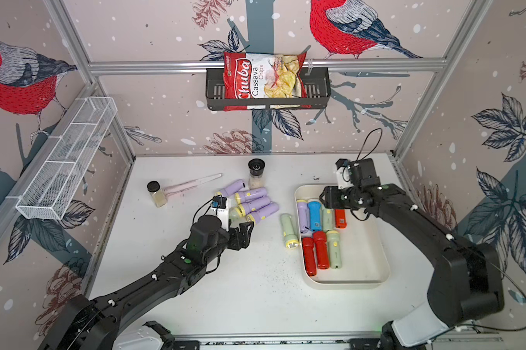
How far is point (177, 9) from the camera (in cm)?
84.5
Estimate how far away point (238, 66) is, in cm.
87.3
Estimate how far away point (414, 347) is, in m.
0.639
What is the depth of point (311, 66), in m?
0.918
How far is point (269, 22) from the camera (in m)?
0.882
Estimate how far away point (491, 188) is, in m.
0.782
